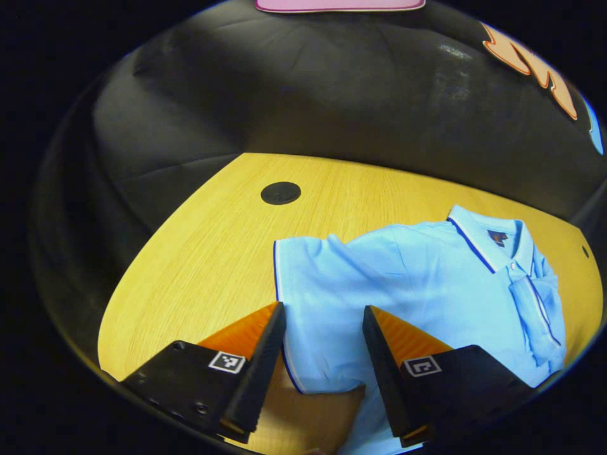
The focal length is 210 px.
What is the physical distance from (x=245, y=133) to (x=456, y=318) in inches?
16.36

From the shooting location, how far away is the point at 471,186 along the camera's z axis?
0.280 m

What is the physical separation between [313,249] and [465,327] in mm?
158

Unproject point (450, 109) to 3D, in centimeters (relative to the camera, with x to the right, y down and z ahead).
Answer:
(20.2, -19.9, 18.3)

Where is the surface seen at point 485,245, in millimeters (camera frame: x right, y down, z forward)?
(215, 24, 167)

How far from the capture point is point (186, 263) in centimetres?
16.7

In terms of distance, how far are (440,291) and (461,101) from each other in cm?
29.2

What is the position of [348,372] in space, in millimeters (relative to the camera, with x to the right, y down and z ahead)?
(25, 108, 97)

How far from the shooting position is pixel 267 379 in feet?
0.244

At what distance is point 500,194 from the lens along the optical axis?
259mm

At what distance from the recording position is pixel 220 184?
0.270m

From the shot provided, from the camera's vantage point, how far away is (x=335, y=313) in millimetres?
133

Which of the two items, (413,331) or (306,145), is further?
(306,145)

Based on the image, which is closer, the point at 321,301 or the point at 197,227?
the point at 321,301

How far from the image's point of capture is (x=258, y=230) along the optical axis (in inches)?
7.73

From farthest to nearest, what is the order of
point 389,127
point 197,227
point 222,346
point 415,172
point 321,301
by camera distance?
point 415,172, point 389,127, point 197,227, point 321,301, point 222,346

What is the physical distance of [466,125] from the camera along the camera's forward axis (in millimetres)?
192

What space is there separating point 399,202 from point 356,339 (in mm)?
193

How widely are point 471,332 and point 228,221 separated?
266 mm

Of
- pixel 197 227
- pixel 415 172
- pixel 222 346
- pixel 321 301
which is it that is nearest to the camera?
pixel 222 346

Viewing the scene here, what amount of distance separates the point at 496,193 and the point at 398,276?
1.148 feet

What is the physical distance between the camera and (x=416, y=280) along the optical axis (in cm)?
15.0

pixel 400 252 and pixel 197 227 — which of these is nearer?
pixel 400 252
